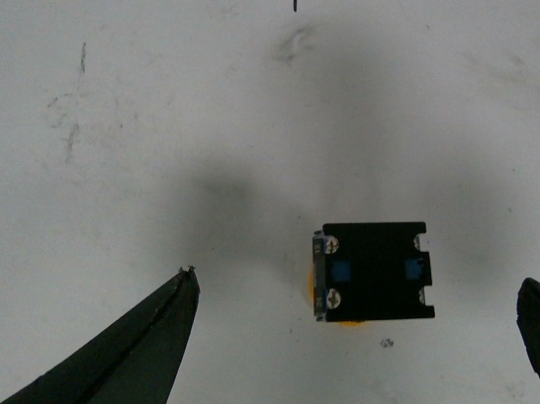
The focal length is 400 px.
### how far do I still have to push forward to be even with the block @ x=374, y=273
Something like 12 millimetres.

